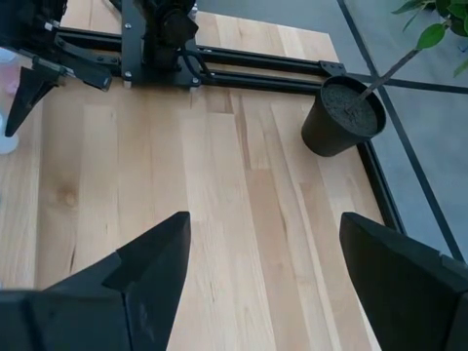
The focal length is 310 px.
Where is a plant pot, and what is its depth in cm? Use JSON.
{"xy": [330, 133], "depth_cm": 50.6}
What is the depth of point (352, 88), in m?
0.542
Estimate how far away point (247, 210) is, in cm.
47.5
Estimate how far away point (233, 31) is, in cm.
65.5
